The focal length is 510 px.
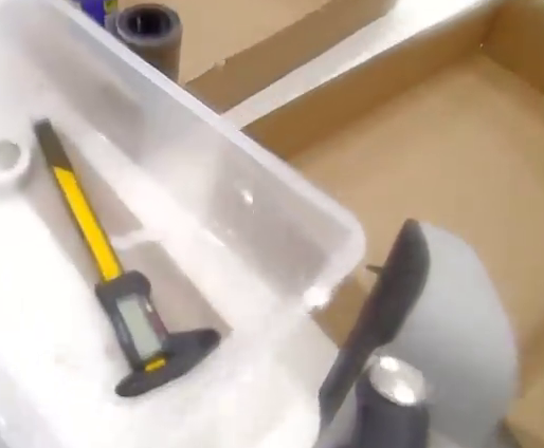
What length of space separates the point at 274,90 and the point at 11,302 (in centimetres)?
28.8

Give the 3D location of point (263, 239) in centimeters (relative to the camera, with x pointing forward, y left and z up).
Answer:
(33.8, 0.7, -1.1)

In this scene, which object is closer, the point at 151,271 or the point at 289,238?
the point at 289,238

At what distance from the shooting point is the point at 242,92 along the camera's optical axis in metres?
0.440

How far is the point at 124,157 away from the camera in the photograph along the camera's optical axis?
39.4 centimetres

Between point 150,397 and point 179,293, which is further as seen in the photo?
point 179,293

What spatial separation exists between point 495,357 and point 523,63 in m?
0.493

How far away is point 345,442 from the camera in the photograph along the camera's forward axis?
3.11 inches

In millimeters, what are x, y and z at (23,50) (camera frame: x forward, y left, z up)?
(370, 191, 138)

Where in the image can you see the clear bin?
(198, 115)

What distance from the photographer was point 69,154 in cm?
38.4

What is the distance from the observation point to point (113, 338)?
12.41 inches

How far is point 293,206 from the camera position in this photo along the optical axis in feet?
0.973

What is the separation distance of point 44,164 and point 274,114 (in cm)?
17.8

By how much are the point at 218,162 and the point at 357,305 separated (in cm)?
11.7

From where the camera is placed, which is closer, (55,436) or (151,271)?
(55,436)

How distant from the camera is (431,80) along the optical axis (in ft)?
1.667

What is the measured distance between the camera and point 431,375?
0.086m
